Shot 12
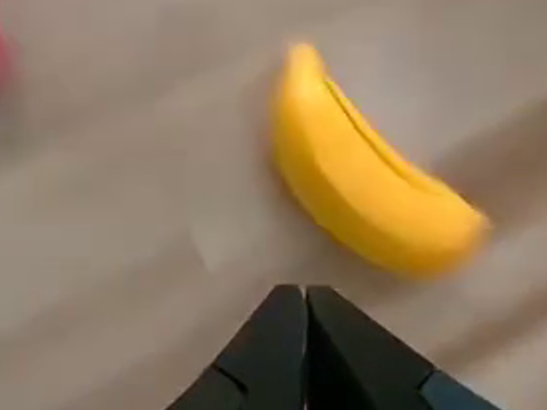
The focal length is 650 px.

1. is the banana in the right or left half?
Right
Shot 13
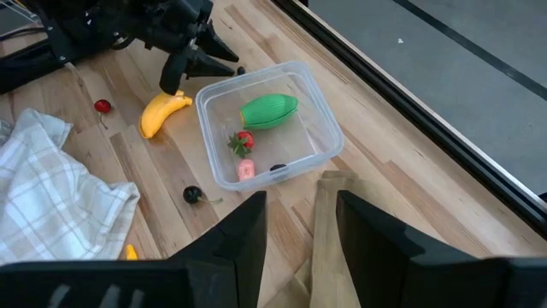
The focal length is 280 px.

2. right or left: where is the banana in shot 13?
Left
